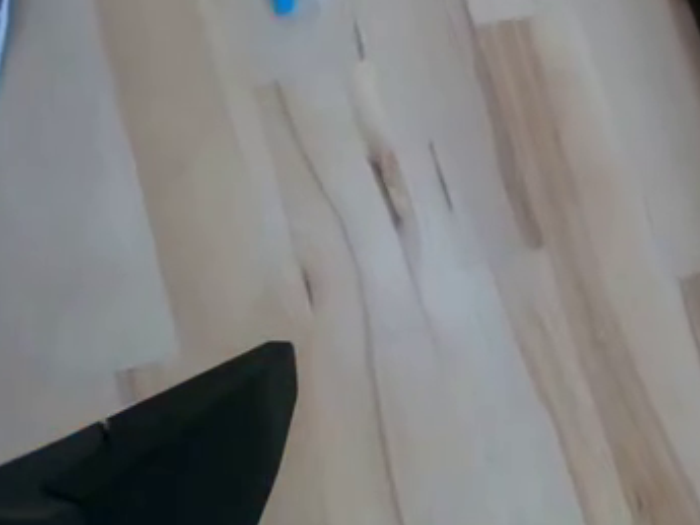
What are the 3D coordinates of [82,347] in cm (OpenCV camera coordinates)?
(-8.3, 2.7, 22.8)

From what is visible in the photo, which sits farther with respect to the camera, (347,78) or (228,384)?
(347,78)

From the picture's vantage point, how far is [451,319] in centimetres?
23.3

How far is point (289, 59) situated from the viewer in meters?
0.25

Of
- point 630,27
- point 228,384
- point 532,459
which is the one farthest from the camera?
point 630,27

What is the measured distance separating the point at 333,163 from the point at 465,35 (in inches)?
2.88

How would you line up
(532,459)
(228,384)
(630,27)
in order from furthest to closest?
(630,27)
(532,459)
(228,384)

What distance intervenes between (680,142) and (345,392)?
16.3 centimetres

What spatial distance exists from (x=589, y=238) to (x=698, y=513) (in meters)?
0.11

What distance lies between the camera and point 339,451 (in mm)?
224

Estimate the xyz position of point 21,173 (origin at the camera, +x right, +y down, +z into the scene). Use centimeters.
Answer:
(-10.5, -2.9, 23.7)

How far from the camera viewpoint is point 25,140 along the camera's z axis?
9.41 inches

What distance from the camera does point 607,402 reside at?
0.23m

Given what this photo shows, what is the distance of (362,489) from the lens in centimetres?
22.3

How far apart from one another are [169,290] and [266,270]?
1.25 inches

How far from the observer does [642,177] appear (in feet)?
0.80

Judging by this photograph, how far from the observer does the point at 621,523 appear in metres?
0.22

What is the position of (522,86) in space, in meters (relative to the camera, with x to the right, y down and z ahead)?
(0.067, -0.069, 0.248)

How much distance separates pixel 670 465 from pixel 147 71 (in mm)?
234

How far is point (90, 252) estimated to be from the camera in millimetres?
233

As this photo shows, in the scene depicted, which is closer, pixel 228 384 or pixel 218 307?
pixel 228 384

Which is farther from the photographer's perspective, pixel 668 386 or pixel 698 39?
pixel 698 39

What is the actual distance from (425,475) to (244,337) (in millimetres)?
77
